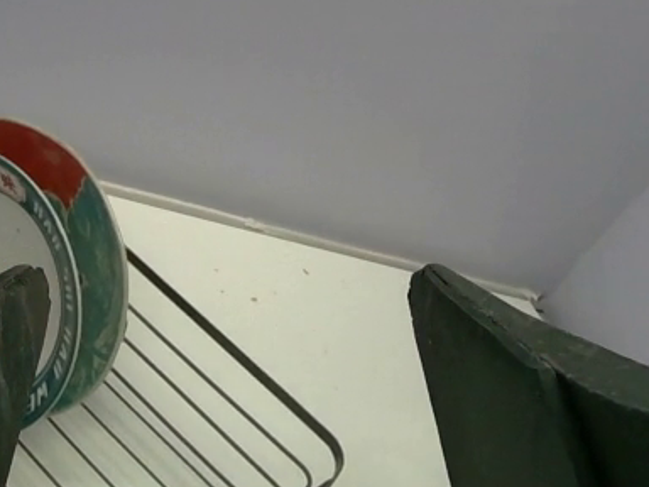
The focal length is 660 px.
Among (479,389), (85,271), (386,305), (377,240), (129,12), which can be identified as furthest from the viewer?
(377,240)

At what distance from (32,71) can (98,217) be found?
364 mm

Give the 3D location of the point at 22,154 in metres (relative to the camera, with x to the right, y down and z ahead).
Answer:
(-0.194, -0.057, 0.405)

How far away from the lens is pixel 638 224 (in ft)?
3.488

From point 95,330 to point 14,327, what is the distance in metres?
0.302

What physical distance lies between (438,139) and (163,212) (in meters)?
0.375

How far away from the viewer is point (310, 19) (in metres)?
0.728

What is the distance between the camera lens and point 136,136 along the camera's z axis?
2.515ft

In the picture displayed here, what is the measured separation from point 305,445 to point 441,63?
476 mm

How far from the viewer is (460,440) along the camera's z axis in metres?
0.124

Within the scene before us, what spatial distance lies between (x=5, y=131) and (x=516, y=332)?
39.8 centimetres

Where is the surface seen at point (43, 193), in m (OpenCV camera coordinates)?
(-0.178, -0.031, 0.402)

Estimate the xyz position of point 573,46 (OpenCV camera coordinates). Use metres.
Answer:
(0.311, -0.248, 0.848)

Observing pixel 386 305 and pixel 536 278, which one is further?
pixel 536 278

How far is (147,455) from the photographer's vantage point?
1.721 feet

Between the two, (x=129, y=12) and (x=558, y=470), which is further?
(x=129, y=12)

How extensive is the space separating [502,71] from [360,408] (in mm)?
451

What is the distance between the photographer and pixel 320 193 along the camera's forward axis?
90.2 centimetres

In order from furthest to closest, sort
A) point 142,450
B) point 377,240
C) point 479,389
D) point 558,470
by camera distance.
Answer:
point 377,240 > point 142,450 > point 479,389 > point 558,470

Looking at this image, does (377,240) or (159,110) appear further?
(377,240)

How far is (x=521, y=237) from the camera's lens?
1.071 meters

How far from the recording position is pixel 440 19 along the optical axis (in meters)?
0.772

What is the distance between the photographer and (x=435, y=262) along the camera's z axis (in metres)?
1.056
